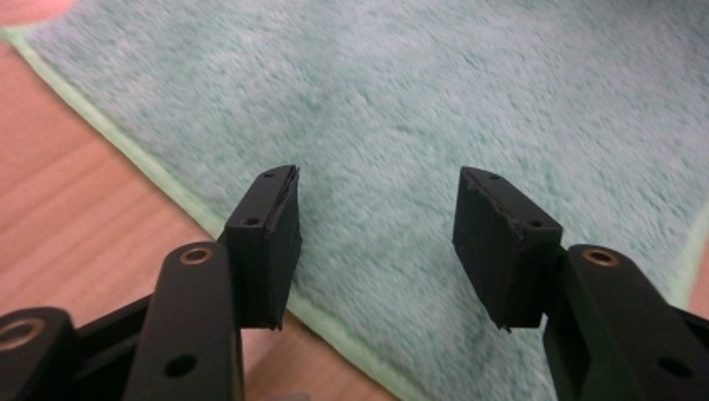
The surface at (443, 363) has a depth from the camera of 10.4 cm.
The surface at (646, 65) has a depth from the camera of 17.2 cm.
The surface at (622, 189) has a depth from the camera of 13.8 cm.
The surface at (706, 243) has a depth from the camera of 13.2 cm.
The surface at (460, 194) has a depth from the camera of 9.9 cm.
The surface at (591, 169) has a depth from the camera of 14.1 cm.
